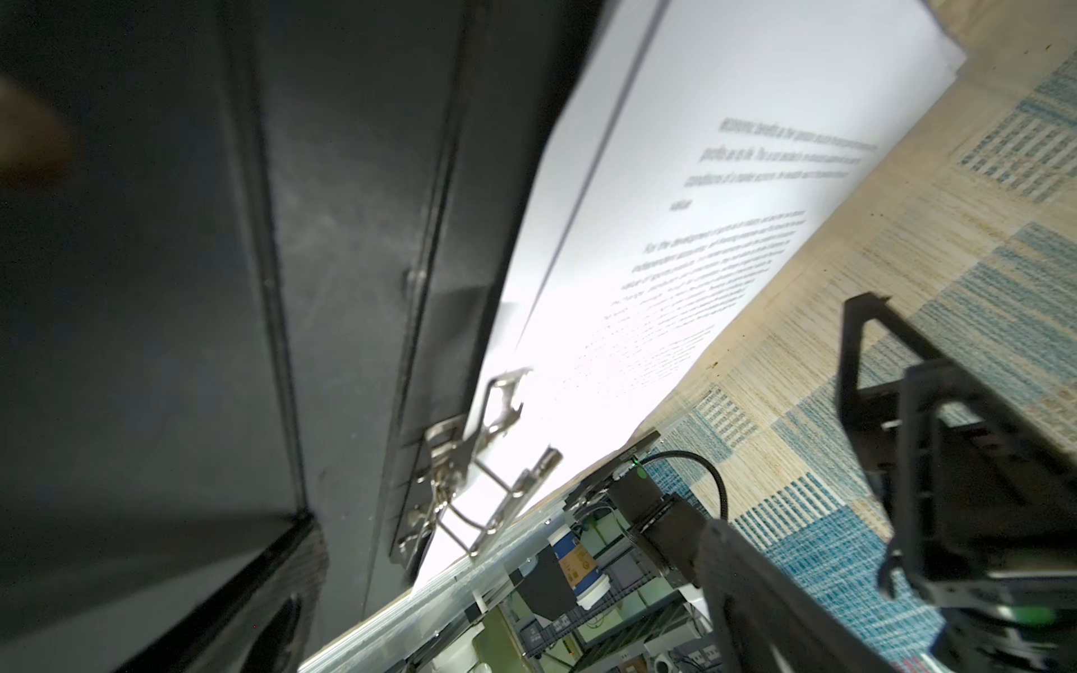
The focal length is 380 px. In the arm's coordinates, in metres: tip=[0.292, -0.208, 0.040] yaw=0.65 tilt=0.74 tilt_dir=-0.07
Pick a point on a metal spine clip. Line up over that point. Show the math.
Metal spine clip: pixel (466, 466)
Going straight down, the gripper lands at: (453, 432)
Error right in the picture ≈ 0.000 m
Error up in the picture ≈ -0.024 m
Picture right, in the arm's axes = (cos(yaw), sin(yaw)) = (cos(0.65), sin(0.65)) = (0.796, 0.605)
Picture up, in the arm's axes = (-sin(yaw), cos(yaw)) = (-0.605, 0.796)
Move = error right × picture right + error up × picture up = 0.000 × (0.796, 0.605) + (-0.024) × (-0.605, 0.796) = (0.015, -0.019) m
Target = tip + move = (0.292, -0.208) + (0.015, -0.019) = (0.307, -0.227) m
Length of the move = √(0.015² + (-0.019)²) = 0.024 m
Lined up before moving (within 0.02 m)? 0.024 ≥ 0.02, so no
